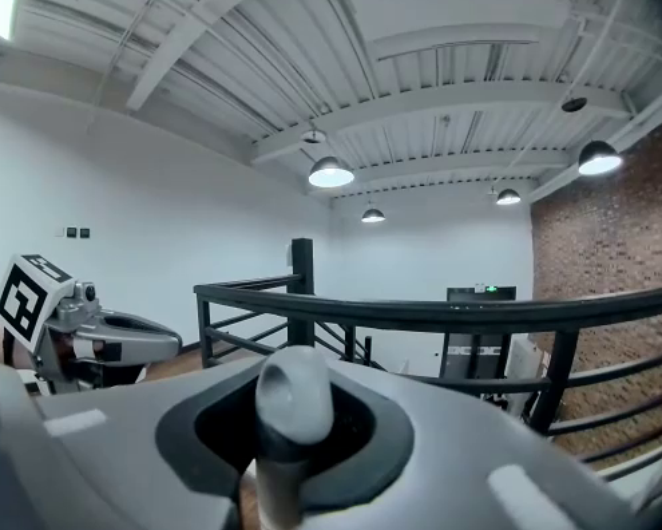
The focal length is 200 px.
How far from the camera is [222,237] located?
95.97 inches

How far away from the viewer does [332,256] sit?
6037 millimetres

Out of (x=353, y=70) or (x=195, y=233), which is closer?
(x=353, y=70)

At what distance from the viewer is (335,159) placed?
194.1 centimetres

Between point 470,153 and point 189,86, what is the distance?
4.621 meters

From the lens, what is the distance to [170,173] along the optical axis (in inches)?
65.76

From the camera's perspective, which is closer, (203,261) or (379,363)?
(203,261)

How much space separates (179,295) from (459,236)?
6138mm

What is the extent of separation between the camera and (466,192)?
16.061ft

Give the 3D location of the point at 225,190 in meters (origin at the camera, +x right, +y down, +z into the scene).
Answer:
(-1.443, -1.037, 2.433)

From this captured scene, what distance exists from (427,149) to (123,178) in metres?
4.490

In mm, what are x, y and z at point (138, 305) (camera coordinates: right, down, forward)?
(-1866, 442, 1429)

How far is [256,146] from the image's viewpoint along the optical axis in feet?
8.974

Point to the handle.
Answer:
(296, 398)

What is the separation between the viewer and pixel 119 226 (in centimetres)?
123.9

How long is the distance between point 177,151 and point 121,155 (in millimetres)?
672

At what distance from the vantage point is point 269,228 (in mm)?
3355

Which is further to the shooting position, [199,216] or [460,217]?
[460,217]
